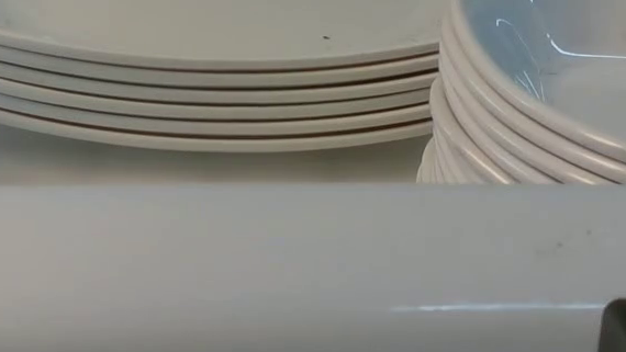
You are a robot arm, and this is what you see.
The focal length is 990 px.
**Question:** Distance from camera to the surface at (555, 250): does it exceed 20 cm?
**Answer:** no

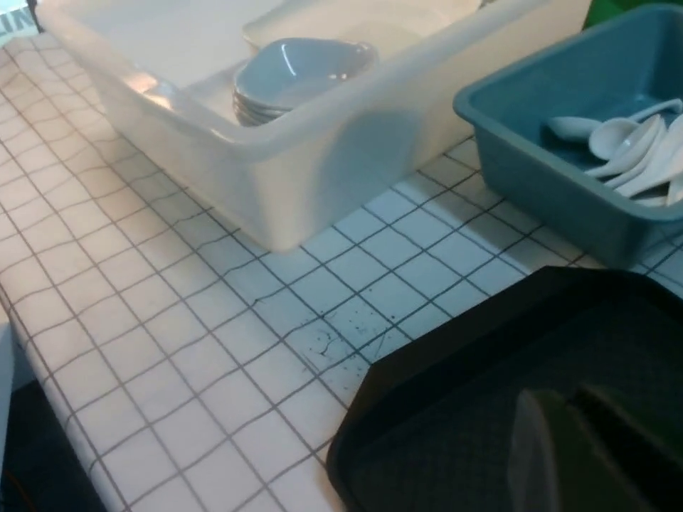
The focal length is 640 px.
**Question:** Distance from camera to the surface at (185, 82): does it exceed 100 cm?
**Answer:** no

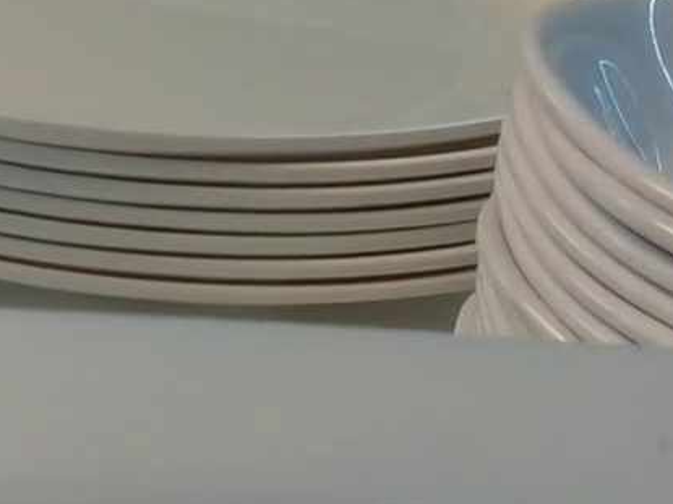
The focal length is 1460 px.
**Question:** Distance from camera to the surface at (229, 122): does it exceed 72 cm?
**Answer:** no

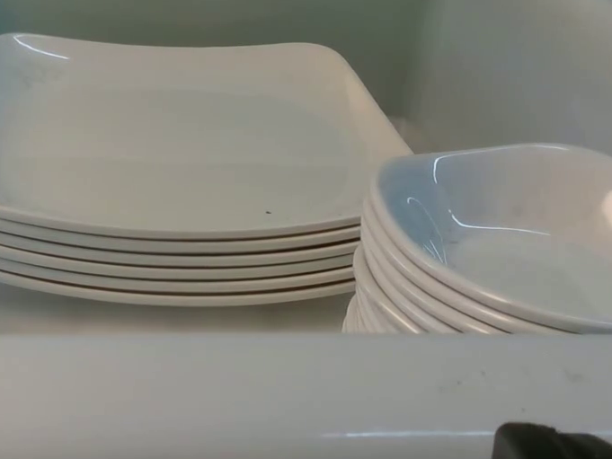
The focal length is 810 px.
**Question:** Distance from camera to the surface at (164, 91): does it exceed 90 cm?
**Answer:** no

